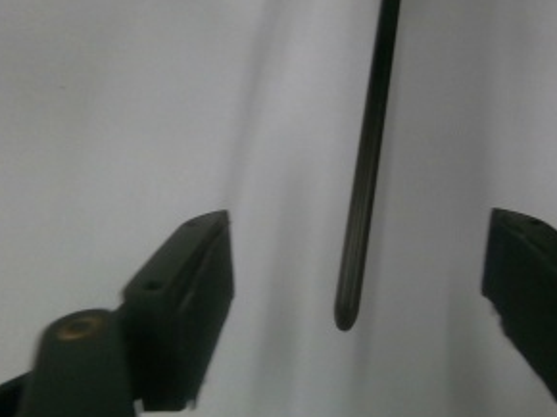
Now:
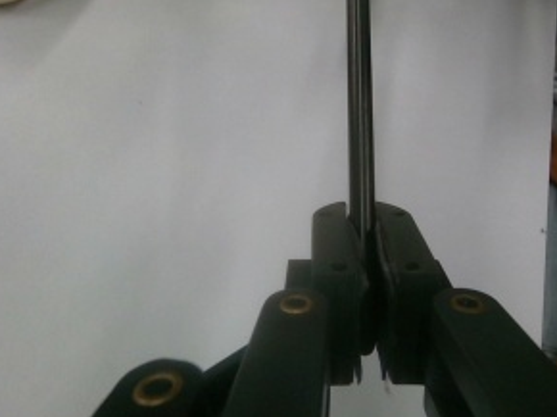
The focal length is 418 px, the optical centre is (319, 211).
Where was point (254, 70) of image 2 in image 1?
[198, 12]
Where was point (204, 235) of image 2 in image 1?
hidden
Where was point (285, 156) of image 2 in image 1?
[258, 132]
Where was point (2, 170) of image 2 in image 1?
out of view
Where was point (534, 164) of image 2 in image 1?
out of view
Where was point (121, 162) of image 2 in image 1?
[63, 179]
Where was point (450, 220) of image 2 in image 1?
[463, 180]
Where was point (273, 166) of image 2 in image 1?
[246, 148]
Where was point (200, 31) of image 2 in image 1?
out of view
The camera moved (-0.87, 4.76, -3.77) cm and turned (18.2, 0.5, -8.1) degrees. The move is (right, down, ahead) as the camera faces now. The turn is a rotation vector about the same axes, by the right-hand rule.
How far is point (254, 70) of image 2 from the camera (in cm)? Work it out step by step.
In image 1: (198, 12)
Lens distortion: small
Corrected for the turn = (198, 12) rotated by (-18.2, -0.5, 8.1) degrees = (223, 144)
Shift in y = 144 - 70 = 74 px
Pixels from centre = 144 - 211 = -67 px
Depth = (focal length * move down - pixels from centre * move ahead) / shift = (418 * 4.76 - (-67) * (-3.77)) / 74 = (1989.68 - 252.59) / 74 = 1737.09 / 74 = 23.5 cm
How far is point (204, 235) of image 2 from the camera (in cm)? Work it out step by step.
In image 1: hidden, so can't triangulate
Depth by eye: about 18.7 cm
